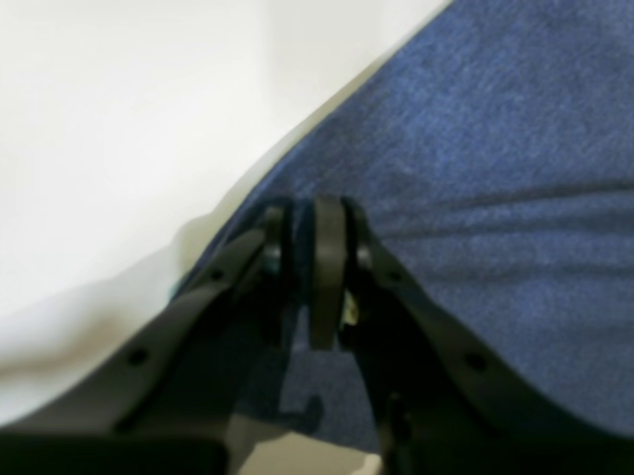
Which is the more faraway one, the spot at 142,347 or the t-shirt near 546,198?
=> The t-shirt near 546,198
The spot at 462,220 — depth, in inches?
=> Approximately 5.4 inches
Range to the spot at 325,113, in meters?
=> Approximately 0.134 meters
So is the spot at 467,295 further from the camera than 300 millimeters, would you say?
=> No
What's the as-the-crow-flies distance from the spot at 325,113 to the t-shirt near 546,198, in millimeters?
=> Approximately 95 millimeters
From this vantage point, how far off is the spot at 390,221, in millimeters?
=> Approximately 131 millimeters
